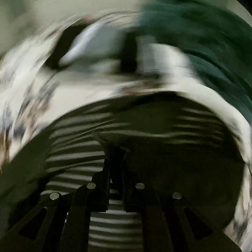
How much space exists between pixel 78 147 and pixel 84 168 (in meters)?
0.02

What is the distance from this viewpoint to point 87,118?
125 mm

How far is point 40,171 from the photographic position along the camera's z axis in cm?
10.0

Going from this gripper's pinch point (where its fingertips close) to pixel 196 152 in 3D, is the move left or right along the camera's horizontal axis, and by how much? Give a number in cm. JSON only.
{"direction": "right", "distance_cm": 9.4}

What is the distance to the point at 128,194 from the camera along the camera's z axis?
0.214 feet

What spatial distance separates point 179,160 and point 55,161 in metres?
0.13

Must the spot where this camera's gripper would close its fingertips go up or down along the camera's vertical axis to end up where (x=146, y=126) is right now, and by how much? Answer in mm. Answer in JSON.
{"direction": "up", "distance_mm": 41}

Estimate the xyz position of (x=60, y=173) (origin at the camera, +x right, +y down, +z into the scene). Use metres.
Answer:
(-0.066, 0.048, 0.102)

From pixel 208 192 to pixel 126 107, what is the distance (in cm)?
14.0

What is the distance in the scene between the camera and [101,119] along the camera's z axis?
12.6 centimetres

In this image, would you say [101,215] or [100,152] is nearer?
[101,215]

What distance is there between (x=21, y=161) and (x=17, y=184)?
1.21 inches

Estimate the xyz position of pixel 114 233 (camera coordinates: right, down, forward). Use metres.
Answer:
(-0.007, 0.098, 0.076)

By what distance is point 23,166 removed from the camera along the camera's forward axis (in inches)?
3.69

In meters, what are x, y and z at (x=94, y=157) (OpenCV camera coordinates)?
(-0.030, 0.030, 0.111)

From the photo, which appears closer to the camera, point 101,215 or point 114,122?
point 101,215

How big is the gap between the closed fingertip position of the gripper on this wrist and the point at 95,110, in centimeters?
6.3

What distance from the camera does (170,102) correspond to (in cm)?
14.6

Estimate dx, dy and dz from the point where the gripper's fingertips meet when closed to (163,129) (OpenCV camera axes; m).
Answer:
(0.054, -0.038, 0.001)

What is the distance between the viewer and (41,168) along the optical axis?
101 mm

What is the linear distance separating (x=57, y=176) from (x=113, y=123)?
8.2 centimetres

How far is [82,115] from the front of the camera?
0.13 metres

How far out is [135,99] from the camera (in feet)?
0.45

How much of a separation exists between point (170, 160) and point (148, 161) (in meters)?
0.02

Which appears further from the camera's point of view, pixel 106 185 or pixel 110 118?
pixel 110 118
